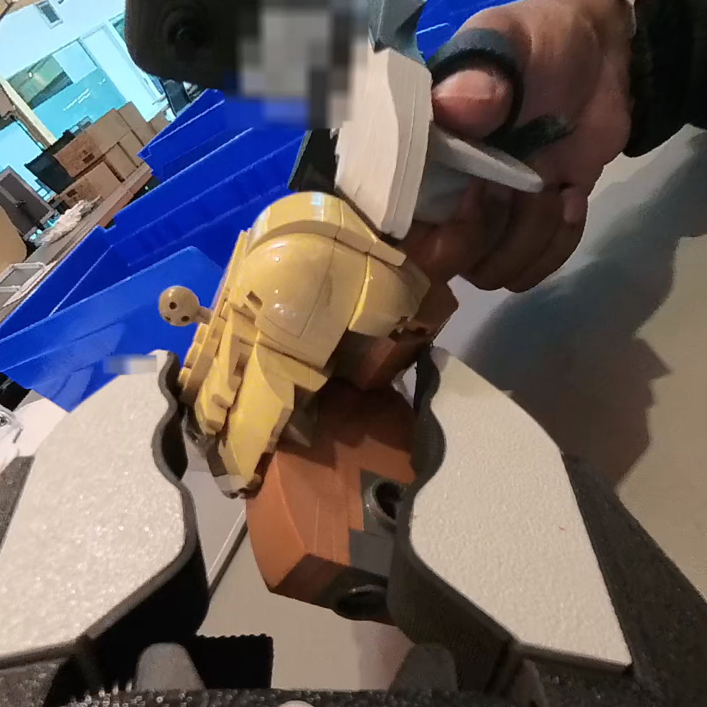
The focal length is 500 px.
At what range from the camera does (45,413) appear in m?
0.500

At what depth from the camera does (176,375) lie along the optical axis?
0.114 m

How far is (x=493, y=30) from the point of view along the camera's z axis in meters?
0.175

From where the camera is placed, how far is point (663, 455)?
180 mm

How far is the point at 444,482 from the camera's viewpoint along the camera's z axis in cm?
8.4

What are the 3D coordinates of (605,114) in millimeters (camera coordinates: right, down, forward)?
(96, -91, 216)

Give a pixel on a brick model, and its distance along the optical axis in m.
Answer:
(288, 313), 0.101 m

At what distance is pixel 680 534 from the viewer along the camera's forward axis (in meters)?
0.159

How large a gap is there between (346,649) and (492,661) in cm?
13.6

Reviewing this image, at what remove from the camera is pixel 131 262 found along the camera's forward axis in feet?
1.836

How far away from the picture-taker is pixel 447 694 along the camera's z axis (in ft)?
0.169

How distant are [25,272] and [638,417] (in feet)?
7.004

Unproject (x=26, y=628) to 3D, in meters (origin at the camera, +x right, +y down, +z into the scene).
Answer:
(-0.041, 0.034, 0.055)
